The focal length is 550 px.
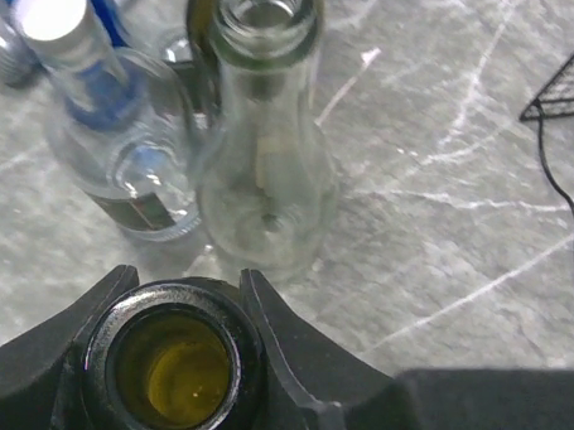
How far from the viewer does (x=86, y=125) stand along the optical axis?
0.962 feet

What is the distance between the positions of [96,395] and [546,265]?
423 mm

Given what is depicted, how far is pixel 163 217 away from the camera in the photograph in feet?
1.248

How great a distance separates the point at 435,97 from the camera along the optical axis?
483mm

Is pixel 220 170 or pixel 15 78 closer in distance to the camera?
pixel 220 170

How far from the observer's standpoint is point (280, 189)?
263 millimetres

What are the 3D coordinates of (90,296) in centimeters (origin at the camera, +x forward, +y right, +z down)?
(11.2, -4.2, 1.7)

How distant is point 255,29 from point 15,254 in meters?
0.362

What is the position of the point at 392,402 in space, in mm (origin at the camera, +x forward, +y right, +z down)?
(36, 7, 12)

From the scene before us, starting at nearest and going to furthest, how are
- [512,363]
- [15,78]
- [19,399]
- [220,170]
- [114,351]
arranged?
[19,399] < [114,351] < [220,170] < [512,363] < [15,78]

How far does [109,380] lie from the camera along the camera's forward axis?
90 mm

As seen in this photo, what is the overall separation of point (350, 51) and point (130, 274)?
0.400 meters

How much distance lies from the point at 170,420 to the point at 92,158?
0.243 metres

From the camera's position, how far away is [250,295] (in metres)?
0.118

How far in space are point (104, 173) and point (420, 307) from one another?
25.8 centimetres

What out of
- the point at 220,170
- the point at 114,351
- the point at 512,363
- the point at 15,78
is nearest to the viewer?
the point at 114,351

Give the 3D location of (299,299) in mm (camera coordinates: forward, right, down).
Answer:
(431, 8, 65)

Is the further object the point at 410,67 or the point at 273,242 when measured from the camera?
the point at 410,67

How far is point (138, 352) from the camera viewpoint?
0.095 m

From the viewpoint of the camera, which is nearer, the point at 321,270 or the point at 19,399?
the point at 19,399

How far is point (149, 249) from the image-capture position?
43.8 cm

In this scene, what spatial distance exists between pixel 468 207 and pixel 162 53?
267 millimetres

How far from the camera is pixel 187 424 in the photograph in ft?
0.304
